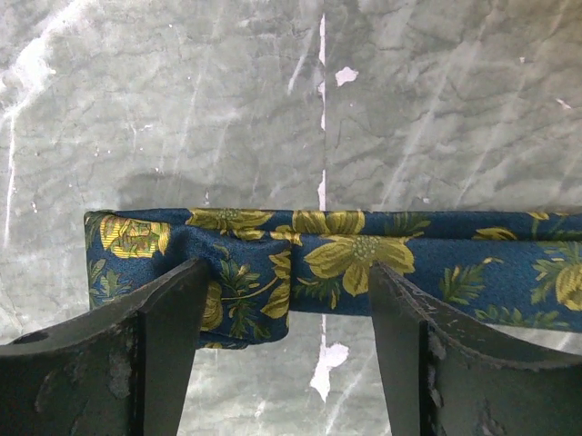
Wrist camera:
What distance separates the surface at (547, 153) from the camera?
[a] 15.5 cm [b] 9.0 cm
[a]

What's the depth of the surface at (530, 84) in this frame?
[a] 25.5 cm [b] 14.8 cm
[b]

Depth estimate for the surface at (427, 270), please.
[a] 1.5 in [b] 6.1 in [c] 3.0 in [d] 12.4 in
[b]

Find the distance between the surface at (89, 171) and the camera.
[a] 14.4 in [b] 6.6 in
[b]

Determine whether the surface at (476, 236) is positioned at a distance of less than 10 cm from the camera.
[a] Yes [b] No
[b]

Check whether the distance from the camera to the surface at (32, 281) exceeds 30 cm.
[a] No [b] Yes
[a]

